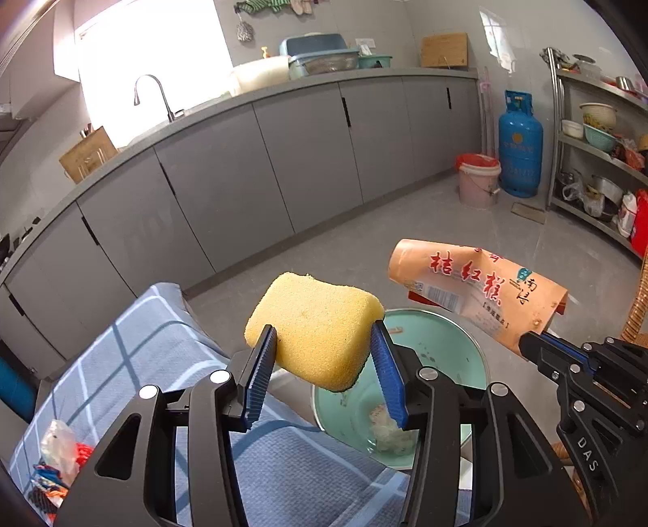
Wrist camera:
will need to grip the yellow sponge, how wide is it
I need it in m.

0.047

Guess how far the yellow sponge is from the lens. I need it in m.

0.115

